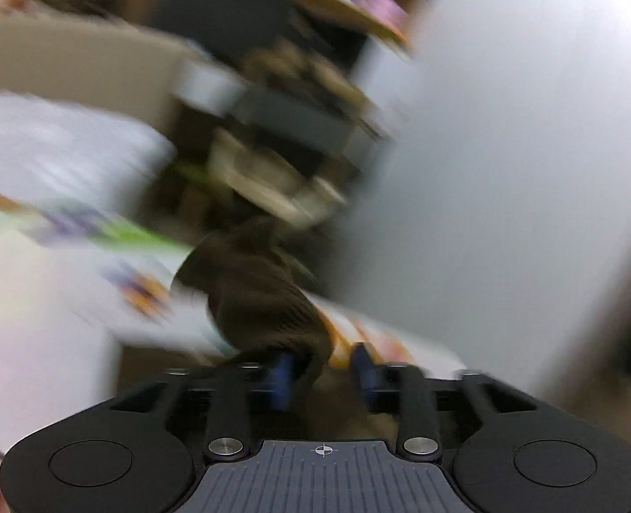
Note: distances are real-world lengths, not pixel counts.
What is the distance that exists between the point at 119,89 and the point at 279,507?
1311 mm

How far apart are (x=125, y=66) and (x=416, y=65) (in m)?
1.329

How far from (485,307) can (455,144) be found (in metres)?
0.621

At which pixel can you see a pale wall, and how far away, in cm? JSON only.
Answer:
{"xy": [499, 155], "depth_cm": 91.2}

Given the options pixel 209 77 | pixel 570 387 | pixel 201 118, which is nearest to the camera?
pixel 570 387

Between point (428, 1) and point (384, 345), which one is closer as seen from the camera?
point (384, 345)

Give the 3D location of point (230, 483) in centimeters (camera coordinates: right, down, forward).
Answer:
(-1.6, 4.2, 4.9)

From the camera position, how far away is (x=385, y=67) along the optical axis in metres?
1.405

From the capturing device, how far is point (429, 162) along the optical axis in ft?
4.002

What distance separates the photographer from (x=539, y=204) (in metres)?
0.753

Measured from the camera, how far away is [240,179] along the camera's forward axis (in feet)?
3.795

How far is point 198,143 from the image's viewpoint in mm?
1379

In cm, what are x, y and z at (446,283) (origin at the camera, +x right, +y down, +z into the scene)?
(43.2, 8.6, 102.5)

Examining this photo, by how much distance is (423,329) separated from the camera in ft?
3.521

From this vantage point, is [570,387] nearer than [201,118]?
Yes

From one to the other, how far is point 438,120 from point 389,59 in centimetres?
47.3

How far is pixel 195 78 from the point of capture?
1079 millimetres

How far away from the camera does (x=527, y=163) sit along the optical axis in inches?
31.66
